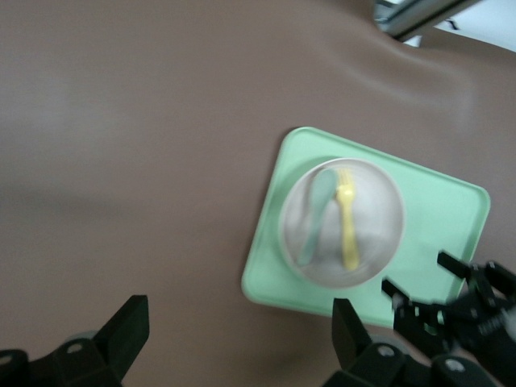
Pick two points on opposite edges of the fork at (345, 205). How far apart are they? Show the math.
Actual size ≈ 15.2 cm
Edges: (344, 168), (349, 269)
Size in the image = sqrt((349 - 344)^2 + (269 - 168)^2) = 101 px
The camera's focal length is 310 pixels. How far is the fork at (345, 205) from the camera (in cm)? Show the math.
Depth = focal length * actual size / size in the image = 310 * 15.2 / 101 = 46.7 cm
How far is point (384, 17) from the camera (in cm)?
44.7
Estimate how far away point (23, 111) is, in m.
0.38
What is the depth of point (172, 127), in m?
0.41
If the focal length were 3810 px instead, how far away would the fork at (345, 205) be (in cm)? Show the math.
Depth = focal length * actual size / size in the image = 3810 * 15.2 / 101 = 573.4 cm
